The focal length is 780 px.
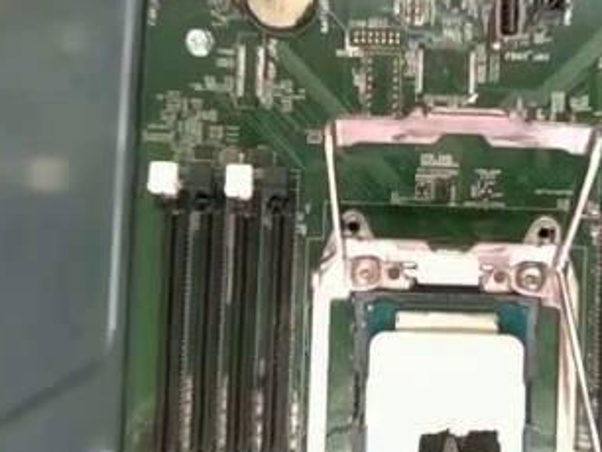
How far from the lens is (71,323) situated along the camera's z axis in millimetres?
204

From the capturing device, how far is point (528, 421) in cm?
22.0

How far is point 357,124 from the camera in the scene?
0.206m

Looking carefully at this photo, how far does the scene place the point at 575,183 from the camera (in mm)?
218

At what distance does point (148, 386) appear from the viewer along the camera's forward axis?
0.236 meters

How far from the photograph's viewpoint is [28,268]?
0.180 m

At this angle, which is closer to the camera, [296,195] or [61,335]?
[61,335]

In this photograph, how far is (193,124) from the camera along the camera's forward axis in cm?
23.2

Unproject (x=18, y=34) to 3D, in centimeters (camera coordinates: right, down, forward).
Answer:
(-5.7, -4.0, 16.6)

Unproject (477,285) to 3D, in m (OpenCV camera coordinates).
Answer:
(0.050, 0.017, 0.220)

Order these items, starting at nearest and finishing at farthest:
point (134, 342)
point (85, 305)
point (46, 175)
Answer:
point (46, 175), point (85, 305), point (134, 342)

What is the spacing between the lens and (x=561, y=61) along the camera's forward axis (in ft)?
0.711

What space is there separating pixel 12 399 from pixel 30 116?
6.0 cm

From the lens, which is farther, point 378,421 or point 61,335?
point 378,421

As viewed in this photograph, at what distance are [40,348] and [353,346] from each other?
0.273 ft

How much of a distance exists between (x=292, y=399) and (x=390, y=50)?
104 mm

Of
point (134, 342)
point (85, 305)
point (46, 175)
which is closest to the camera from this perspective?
point (46, 175)

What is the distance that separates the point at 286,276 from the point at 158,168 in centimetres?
4.7

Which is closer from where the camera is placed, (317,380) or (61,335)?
(61,335)

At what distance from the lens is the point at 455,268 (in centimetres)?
21.7

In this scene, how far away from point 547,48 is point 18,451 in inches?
6.63

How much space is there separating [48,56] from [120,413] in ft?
0.360

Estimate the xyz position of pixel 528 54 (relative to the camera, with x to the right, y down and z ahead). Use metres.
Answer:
(0.066, -0.050, 0.218)
